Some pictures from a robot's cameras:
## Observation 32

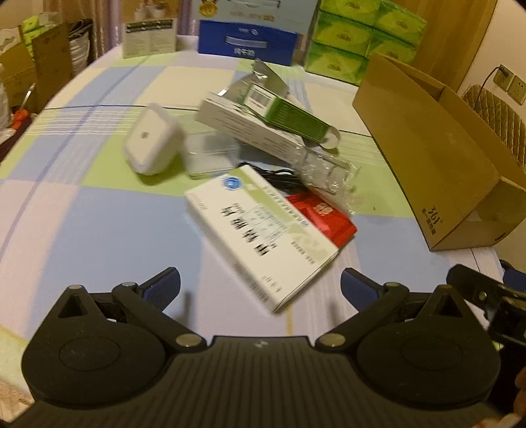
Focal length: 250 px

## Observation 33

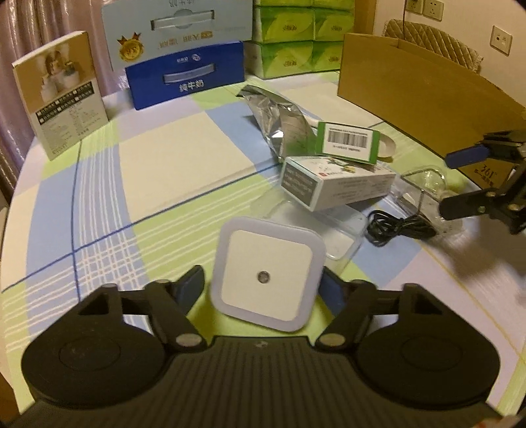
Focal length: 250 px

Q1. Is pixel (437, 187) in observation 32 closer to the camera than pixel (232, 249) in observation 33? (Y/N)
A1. N

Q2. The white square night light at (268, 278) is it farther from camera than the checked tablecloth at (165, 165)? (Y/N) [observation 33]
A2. N

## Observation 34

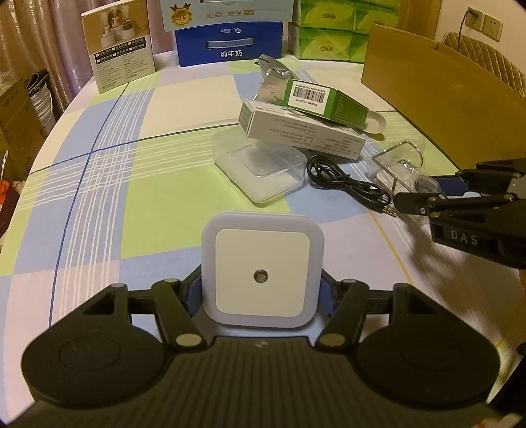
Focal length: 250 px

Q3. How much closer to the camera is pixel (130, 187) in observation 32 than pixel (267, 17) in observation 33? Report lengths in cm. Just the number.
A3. 13

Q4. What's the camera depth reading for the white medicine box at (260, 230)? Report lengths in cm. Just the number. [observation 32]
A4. 19

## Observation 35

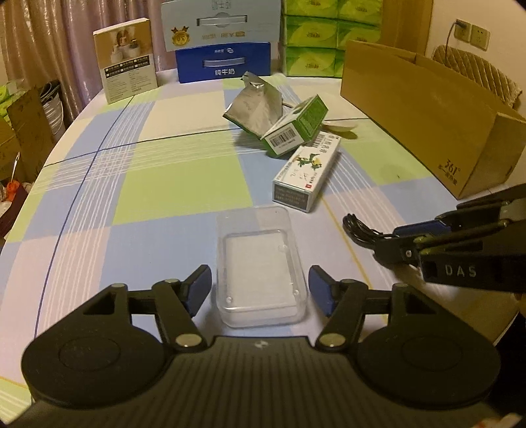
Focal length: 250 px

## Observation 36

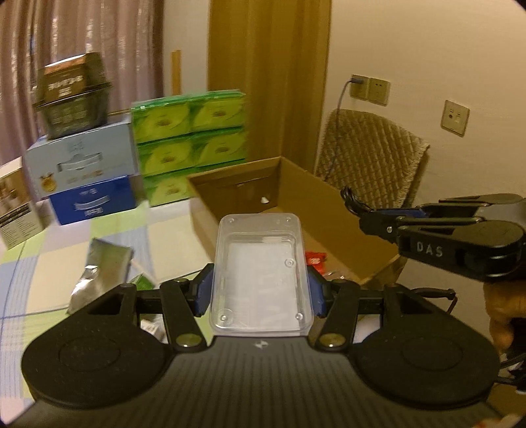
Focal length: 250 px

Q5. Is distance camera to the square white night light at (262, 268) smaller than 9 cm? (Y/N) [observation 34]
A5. N

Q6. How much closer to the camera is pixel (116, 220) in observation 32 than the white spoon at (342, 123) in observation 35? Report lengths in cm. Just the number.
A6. 16

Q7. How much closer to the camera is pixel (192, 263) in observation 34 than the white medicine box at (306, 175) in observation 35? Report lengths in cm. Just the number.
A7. 6

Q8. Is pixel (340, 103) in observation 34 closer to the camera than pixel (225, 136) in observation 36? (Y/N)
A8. Y

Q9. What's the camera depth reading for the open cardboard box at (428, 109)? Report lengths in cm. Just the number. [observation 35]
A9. 25

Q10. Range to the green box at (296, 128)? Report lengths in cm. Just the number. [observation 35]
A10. 25

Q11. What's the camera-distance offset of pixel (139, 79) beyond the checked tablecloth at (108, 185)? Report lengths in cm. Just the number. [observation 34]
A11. 18

